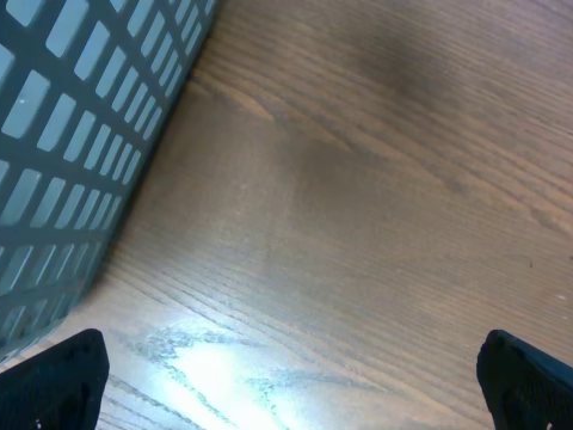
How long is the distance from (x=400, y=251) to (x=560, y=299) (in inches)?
5.74

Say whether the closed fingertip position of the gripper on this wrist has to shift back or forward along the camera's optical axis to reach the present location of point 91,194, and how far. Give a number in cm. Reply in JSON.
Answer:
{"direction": "forward", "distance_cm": 14.0}

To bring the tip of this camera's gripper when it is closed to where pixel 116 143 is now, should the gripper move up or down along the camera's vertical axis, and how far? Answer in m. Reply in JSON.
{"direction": "up", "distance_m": 0.078}

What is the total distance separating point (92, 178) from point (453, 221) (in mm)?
282

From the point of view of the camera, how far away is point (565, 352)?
327 mm

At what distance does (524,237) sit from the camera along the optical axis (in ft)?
1.101

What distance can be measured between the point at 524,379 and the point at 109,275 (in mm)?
320

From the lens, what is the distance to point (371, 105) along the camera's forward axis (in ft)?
1.131

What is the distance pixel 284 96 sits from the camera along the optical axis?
345 mm

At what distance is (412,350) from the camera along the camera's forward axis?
0.326 meters

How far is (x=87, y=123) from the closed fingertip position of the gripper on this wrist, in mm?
164

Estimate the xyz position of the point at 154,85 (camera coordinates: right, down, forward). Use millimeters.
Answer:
(-88, -86, 259)

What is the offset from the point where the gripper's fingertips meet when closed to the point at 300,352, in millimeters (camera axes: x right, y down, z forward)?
(11, 82, 229)

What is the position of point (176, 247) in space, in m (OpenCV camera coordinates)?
(-0.094, 0.028, 0.331)

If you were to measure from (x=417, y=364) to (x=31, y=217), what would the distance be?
0.978 feet

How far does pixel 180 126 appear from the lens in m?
0.341

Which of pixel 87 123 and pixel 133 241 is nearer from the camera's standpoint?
pixel 87 123

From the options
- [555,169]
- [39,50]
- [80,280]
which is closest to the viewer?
[39,50]

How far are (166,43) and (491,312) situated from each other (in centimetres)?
32.8

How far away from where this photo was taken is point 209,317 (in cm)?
32.6

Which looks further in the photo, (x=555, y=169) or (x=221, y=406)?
(x=555, y=169)

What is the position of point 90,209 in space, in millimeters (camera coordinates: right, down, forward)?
(-123, -3, 242)

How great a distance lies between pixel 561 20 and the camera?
0.355 metres

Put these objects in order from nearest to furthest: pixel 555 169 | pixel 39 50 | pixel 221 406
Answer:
pixel 39 50 < pixel 221 406 < pixel 555 169

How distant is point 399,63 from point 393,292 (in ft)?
0.668

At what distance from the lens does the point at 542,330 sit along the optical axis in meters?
0.328

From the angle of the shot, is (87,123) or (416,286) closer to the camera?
(87,123)
